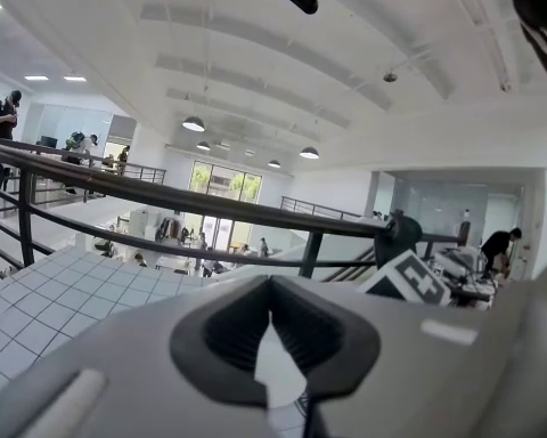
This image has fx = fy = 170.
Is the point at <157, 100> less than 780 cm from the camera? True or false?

True.

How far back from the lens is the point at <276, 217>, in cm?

Somewhere near 68.3 cm.

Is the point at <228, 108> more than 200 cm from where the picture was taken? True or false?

True.

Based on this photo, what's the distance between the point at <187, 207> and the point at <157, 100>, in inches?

About 208.4 in.

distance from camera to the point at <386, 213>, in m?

4.302 m from the camera.

